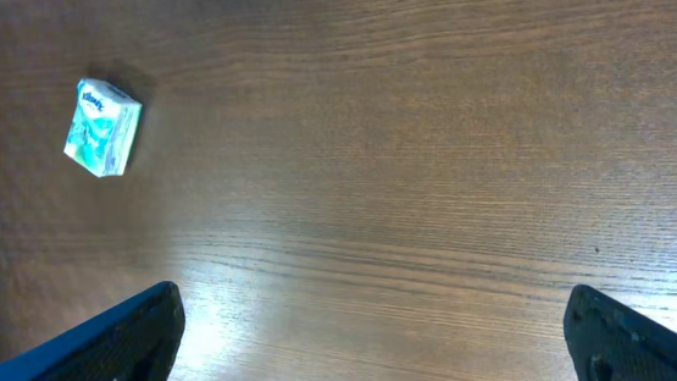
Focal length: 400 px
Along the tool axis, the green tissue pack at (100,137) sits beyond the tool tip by 25 cm.
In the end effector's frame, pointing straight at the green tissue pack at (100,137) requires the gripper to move down.
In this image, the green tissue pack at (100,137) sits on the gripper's left.
